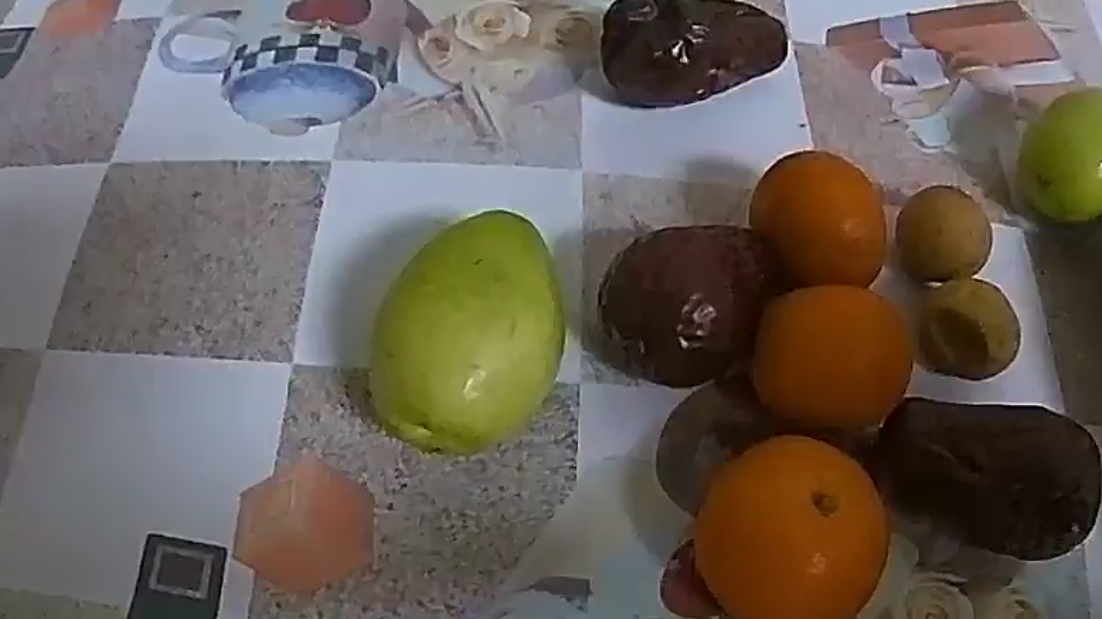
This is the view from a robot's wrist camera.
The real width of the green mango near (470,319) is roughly 1.5 inches.
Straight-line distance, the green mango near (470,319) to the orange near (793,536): 2.8 inches.
